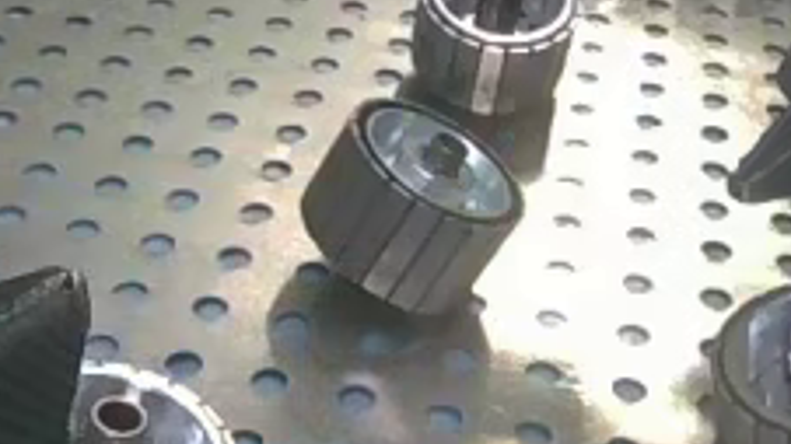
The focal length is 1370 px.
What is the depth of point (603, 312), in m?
0.253
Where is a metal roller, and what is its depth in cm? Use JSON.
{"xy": [407, 208], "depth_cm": 23.2}
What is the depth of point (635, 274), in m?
0.262
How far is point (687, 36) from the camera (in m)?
0.340
